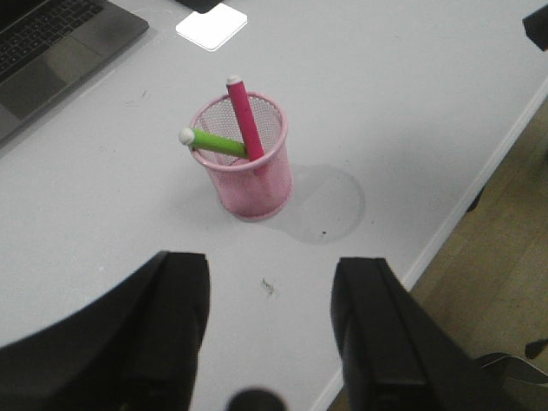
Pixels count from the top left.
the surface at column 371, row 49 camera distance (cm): 52.1
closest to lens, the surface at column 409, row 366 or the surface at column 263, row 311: surface at column 409, row 366
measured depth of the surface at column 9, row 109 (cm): 54.8
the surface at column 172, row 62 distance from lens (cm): 56.2
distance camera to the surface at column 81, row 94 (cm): 55.7
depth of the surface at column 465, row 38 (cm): 50.8
